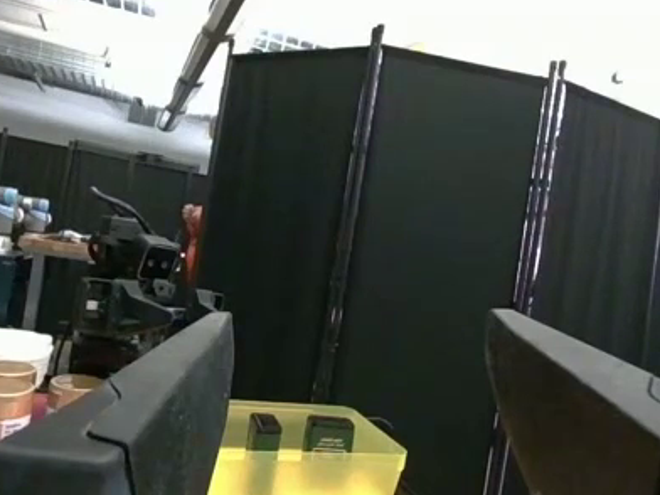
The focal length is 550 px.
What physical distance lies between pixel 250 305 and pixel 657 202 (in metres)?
1.410

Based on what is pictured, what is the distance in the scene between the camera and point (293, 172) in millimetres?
1616

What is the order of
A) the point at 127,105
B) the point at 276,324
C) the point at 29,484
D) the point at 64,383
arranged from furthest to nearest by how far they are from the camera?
1. the point at 127,105
2. the point at 276,324
3. the point at 64,383
4. the point at 29,484

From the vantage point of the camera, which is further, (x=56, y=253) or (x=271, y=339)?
(x=56, y=253)

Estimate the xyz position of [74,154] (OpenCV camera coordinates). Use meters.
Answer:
(-1.538, -0.563, 3.199)

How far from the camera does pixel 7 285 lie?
201.9 cm

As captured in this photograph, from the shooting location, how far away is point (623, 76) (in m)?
3.444

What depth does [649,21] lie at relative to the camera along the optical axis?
297.6 centimetres

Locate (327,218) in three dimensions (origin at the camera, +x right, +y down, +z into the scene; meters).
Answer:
(-0.010, -0.084, 1.558)

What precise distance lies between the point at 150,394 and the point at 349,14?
3.336 m

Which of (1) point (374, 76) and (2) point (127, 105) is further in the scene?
(2) point (127, 105)

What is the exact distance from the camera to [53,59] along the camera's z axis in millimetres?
3275

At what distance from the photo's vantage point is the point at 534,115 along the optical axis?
1.596 meters

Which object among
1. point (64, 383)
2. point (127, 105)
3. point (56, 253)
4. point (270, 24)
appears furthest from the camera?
point (127, 105)

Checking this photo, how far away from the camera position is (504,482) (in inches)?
65.12

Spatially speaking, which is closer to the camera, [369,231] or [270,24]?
[369,231]

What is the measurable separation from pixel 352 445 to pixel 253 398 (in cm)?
97.3

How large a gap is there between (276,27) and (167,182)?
1195 millimetres

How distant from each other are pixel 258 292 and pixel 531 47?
8.256ft

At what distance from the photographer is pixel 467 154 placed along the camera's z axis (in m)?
1.557

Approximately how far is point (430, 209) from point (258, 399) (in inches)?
29.34

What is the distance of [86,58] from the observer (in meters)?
3.317

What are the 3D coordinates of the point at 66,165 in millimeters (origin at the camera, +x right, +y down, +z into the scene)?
(-1550, -480, 3119)
